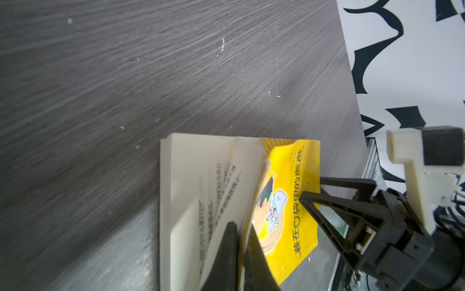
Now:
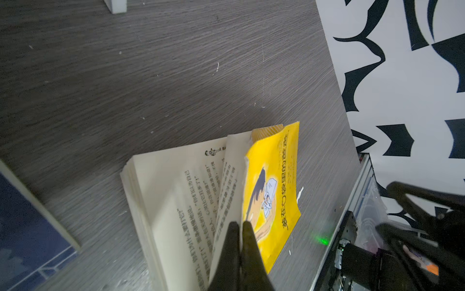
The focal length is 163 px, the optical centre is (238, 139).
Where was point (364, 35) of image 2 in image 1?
[381, 5]
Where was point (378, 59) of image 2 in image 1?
[395, 33]
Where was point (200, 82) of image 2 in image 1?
[201, 67]
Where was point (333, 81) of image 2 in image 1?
[345, 61]
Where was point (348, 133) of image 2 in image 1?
[358, 119]
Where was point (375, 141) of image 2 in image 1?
[382, 125]
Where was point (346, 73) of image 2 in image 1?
[356, 51]
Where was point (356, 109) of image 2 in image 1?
[364, 91]
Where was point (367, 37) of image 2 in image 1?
[384, 7]
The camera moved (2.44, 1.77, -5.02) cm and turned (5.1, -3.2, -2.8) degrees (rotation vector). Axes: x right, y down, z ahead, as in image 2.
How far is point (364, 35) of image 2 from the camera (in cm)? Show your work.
In image 1: (381, 5)
Lens distortion: small, but non-square pixels can throw off triangulation
Estimated depth ≈ 39.1 cm
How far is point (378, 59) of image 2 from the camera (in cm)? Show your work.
In image 1: (395, 33)
Lens distortion: small, but non-square pixels can throw off triangulation
Estimated depth ≈ 39.5 cm
